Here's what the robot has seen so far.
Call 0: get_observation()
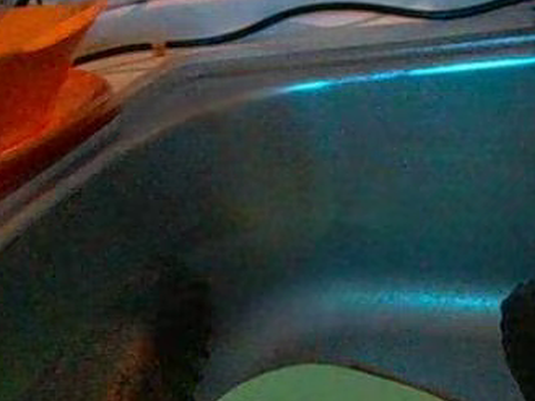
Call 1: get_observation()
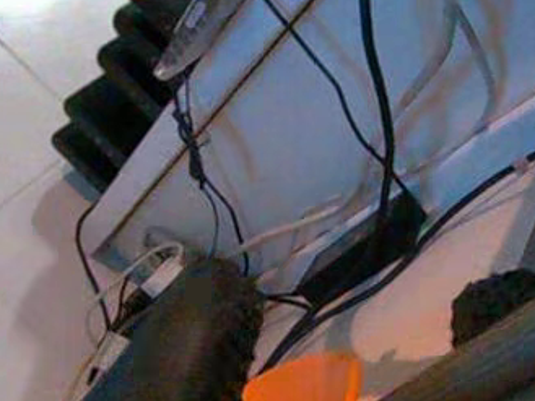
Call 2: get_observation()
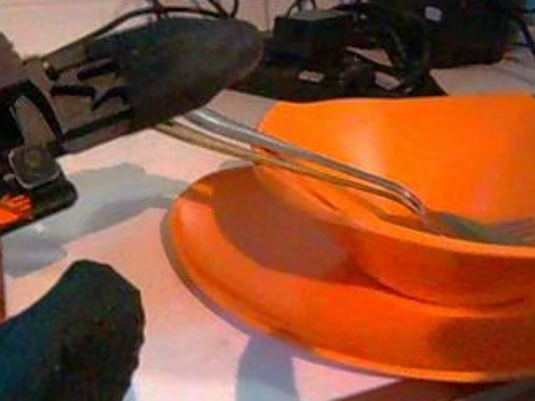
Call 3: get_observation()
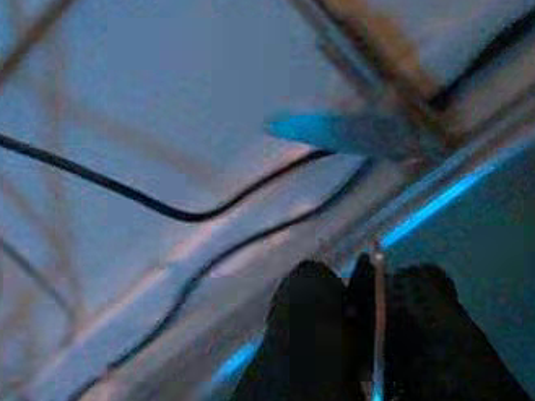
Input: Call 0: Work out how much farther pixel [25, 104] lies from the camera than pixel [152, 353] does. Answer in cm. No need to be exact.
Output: about 28 centimeters
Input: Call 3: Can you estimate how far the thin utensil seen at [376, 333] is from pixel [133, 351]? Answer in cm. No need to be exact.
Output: about 42 centimeters
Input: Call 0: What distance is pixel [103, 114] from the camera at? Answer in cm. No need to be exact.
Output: about 38 centimeters
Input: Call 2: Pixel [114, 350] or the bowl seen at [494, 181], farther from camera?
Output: the bowl seen at [494, 181]
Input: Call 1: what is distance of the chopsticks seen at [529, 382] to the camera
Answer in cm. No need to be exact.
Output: about 7 centimeters
